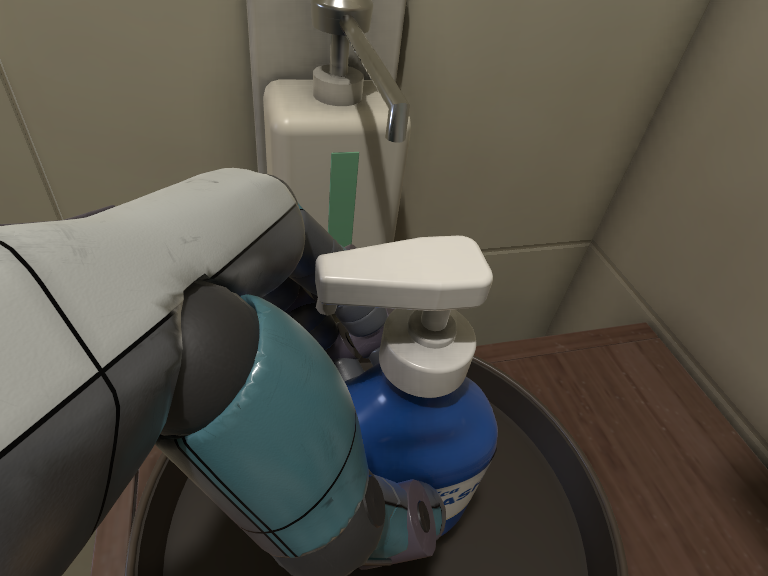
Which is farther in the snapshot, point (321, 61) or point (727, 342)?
point (727, 342)

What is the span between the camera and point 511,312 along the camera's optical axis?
549 millimetres

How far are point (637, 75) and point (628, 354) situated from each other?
21.4 centimetres

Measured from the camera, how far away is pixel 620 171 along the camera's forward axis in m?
0.446

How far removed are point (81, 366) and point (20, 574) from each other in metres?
0.026

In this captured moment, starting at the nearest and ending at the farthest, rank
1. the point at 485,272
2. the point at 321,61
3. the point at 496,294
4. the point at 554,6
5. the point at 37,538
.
1. the point at 37,538
2. the point at 485,272
3. the point at 321,61
4. the point at 554,6
5. the point at 496,294

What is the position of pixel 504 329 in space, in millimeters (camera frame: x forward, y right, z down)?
(568, 134, 46)

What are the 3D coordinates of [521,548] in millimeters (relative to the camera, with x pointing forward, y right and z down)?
(288, 77, 147)

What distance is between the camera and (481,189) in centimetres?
42.0

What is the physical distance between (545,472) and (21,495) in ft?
1.028

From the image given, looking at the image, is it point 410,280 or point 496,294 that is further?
point 496,294

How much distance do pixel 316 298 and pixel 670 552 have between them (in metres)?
0.264

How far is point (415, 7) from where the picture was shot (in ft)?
1.012

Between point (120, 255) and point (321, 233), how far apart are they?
0.094m

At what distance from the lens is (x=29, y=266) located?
0.238 ft

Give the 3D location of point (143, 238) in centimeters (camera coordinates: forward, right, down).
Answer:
(9.1, -4.3, -0.9)

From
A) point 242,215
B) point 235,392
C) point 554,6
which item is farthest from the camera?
point 554,6

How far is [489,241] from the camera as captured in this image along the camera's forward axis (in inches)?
18.30

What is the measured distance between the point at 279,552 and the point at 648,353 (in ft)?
1.254

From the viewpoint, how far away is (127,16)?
27.4 centimetres

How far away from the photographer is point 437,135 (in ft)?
1.227

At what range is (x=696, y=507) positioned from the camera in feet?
1.054

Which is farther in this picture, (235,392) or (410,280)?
(410,280)
